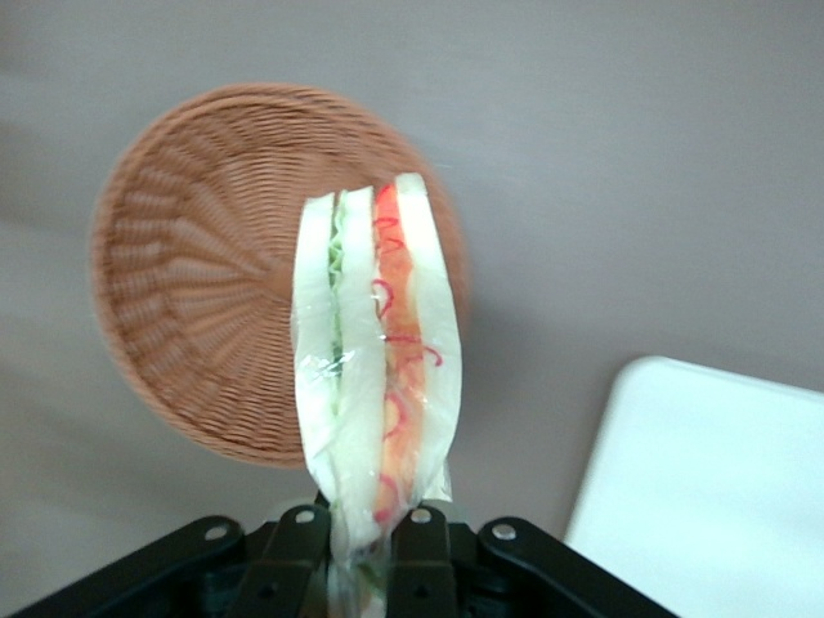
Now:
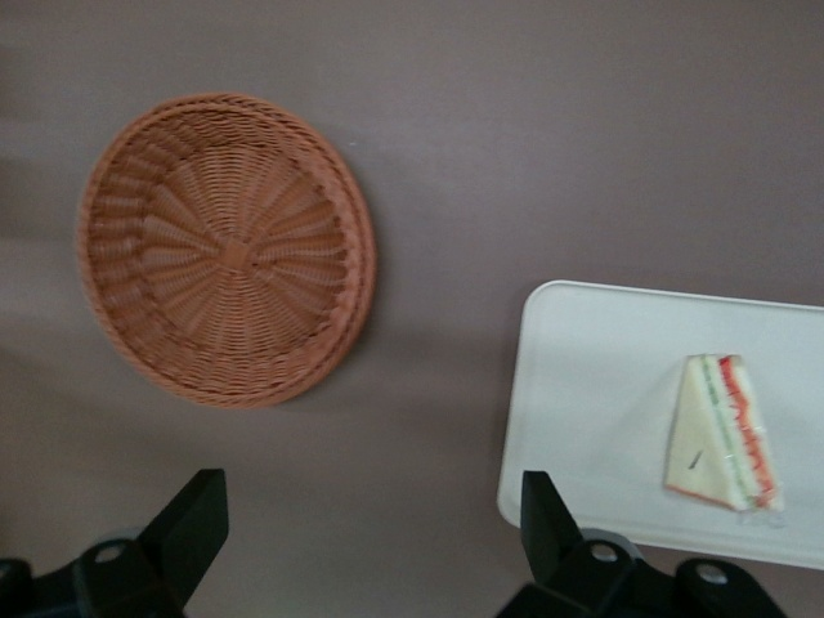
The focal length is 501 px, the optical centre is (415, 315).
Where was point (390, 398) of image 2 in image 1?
hidden
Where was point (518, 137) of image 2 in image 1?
[643, 185]
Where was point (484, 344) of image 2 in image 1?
[563, 417]
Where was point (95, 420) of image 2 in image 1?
[86, 447]
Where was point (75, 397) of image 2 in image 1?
[64, 417]
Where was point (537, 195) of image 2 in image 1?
[653, 256]
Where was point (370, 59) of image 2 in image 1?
[480, 67]
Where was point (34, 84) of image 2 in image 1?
[50, 35]
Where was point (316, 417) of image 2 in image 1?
hidden
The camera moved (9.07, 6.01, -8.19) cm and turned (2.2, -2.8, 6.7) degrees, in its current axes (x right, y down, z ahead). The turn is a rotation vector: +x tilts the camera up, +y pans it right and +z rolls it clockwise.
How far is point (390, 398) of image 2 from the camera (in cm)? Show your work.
In image 1: hidden, so can't triangulate
Depth ≈ 52.8 cm
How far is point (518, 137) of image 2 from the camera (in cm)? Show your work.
In image 1: (643, 185)
Lens distortion: small
Corrected for the turn = (643, 185) rotated by (-2.2, 2.8, -6.7) degrees = (655, 175)
Parallax in x = 655 - 518 = 137 px
Pixels from centre = 655 - 415 = 240 px
Depth = (focal length · move right - pixels from centre · move ahead) / parallax = (501 · 9.07 - 240 · (-8.19)) / 137 = (4544.07 - (-1965.6)) / 137 = 6509.67 / 137 = 47.5 cm
